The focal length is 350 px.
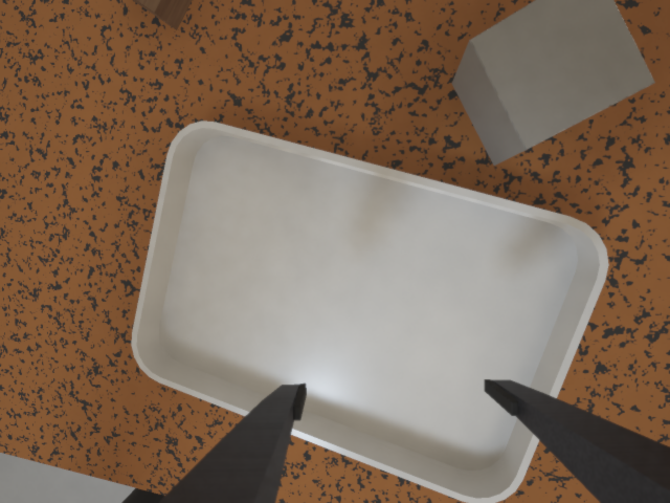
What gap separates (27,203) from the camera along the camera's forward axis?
0.236 metres

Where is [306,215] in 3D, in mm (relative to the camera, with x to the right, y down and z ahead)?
(-16, -20, 199)

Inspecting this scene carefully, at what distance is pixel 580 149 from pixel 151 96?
0.781ft

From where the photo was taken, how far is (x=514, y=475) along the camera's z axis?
0.176 metres

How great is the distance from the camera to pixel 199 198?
0.689 ft

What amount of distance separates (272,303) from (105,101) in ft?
0.531

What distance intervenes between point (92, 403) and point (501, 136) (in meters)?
0.300

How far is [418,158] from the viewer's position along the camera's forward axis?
7.41 inches

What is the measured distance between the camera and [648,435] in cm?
18.3

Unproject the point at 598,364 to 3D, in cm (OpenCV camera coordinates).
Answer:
(13.7, 5.8, 18.3)

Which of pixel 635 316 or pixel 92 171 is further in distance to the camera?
pixel 92 171

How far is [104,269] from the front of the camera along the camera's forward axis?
231 millimetres

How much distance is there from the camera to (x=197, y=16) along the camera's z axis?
20.1cm

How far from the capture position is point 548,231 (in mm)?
178

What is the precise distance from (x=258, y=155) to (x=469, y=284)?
136 mm

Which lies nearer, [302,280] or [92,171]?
[302,280]
